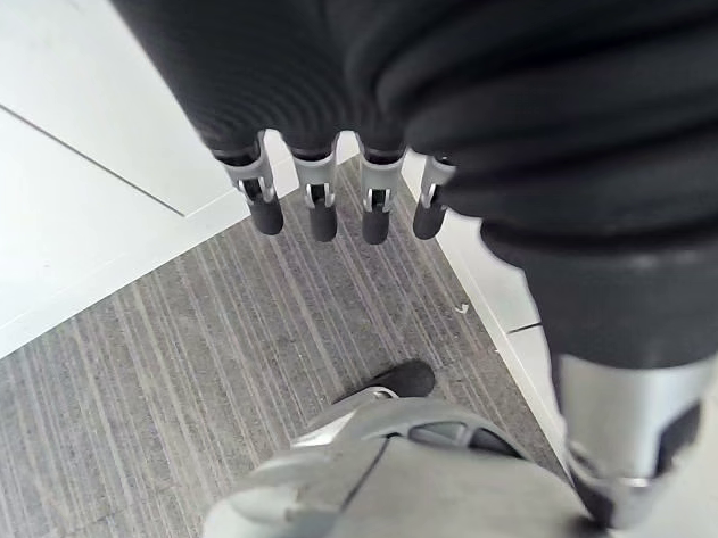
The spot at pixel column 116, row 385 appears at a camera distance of 68.8 centimetres.
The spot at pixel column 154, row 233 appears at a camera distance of 61.2 centimetres.
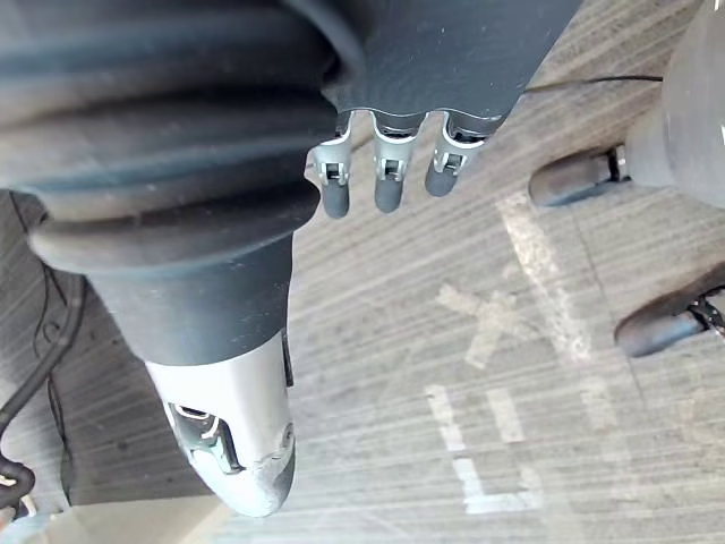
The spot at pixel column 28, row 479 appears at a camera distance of 90.5 centimetres.
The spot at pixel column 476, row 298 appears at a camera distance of 64.2 centimetres.
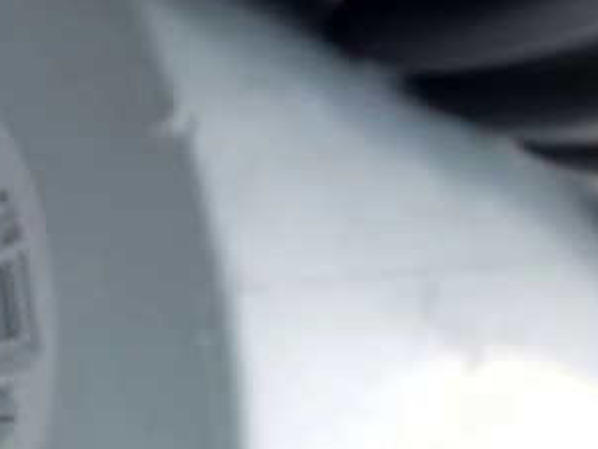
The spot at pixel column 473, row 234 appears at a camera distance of 6.3 centimetres.
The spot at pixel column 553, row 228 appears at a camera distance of 6.8 centimetres.
